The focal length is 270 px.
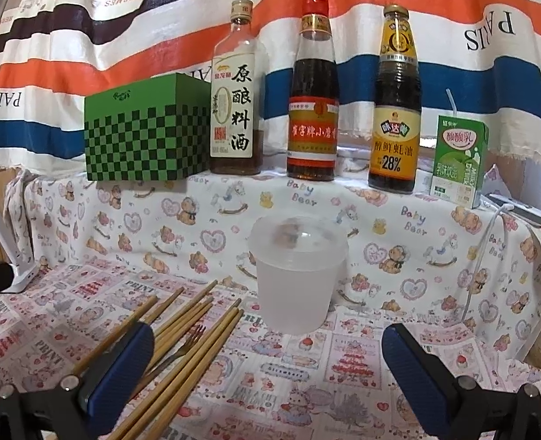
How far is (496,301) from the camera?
246mm

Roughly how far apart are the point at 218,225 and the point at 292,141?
0.14 meters

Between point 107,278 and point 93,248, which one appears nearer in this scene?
point 107,278

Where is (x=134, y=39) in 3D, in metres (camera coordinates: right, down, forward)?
(-0.217, -0.300, 0.324)

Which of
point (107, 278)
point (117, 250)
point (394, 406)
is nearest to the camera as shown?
point (394, 406)

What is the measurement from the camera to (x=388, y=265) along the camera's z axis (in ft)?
0.97

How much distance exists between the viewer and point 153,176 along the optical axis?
0.31 m

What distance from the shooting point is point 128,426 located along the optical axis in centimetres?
13.0

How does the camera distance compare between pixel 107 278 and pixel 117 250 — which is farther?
pixel 117 250

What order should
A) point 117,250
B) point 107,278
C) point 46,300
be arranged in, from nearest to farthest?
point 46,300 → point 107,278 → point 117,250

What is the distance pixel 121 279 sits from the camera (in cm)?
34.6

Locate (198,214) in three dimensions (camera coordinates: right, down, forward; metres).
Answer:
(-0.091, -0.008, 0.334)

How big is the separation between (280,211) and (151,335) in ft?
0.76

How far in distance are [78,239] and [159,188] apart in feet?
0.70

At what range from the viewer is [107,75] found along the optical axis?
1.184 ft

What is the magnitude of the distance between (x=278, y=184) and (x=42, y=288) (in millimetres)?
398

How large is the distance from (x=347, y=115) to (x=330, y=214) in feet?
0.45

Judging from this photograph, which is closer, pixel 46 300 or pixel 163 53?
pixel 46 300

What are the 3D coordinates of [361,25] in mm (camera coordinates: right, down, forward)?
(115, -254, 267)

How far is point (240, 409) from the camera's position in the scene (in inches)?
6.59

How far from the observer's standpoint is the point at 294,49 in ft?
1.00

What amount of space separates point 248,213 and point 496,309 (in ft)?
1.15

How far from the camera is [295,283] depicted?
23.0 centimetres
